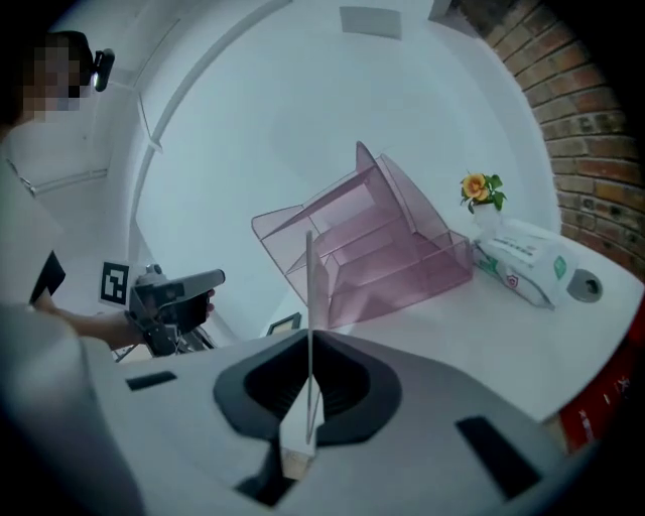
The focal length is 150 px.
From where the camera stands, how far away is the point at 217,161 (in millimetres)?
591

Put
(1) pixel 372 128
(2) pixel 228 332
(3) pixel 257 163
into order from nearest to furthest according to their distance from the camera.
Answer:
(1) pixel 372 128 → (3) pixel 257 163 → (2) pixel 228 332

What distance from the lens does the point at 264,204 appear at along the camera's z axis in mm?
625

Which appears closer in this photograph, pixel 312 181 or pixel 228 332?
pixel 312 181

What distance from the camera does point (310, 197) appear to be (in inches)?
22.36

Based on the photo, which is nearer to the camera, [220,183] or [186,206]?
[220,183]

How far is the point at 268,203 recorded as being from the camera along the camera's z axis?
0.619m

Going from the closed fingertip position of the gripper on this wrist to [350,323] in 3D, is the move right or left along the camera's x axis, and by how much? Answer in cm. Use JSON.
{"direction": "right", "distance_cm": 7.7}

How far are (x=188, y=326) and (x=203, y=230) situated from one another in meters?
0.806

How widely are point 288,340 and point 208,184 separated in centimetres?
90.5

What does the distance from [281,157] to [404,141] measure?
0.457 m

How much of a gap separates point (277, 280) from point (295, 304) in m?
0.293

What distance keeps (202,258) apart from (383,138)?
1.180 meters

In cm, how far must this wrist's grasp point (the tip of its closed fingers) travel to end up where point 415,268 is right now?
20.8

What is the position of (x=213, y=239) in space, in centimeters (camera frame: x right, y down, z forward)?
(-61.1, -11.1, 78.4)

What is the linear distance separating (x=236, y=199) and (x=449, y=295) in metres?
0.831

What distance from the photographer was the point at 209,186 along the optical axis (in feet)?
2.154

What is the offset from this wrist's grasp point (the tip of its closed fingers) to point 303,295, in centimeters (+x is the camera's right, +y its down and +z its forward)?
(-2.1, 2.3, 19.7)

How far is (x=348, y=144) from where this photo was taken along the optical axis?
458 millimetres

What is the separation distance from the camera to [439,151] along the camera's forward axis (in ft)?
1.243

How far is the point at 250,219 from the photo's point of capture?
673 millimetres

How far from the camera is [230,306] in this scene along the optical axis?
0.993 m

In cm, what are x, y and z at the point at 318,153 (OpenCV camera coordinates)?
(0.4, -38.4, 49.4)

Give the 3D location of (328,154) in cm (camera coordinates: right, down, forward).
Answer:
(3.7, -37.6, 48.8)

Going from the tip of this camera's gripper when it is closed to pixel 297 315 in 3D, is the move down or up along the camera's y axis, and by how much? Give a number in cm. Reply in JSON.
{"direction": "down", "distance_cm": 11.6}

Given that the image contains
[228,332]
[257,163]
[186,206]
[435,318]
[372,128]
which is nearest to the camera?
[435,318]

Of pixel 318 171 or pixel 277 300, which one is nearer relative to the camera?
pixel 318 171
